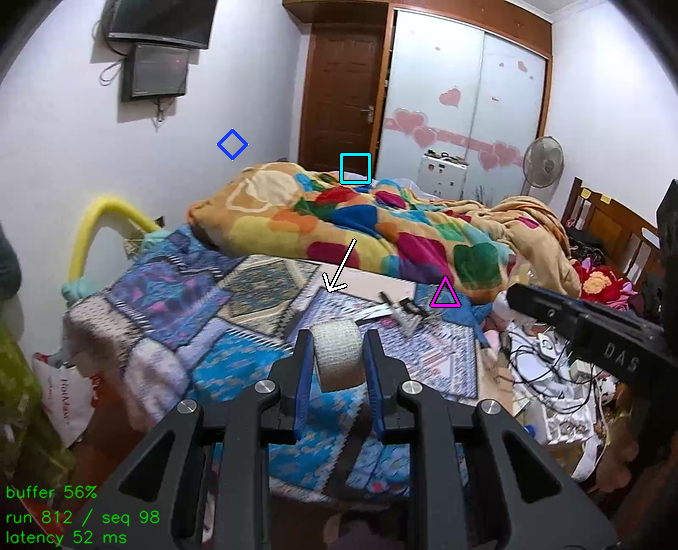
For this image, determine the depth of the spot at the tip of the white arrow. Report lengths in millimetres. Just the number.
531
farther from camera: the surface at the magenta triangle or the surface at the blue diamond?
surface at the blue diamond
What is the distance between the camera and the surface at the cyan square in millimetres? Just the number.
2785
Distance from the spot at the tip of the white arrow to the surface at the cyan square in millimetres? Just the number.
2571
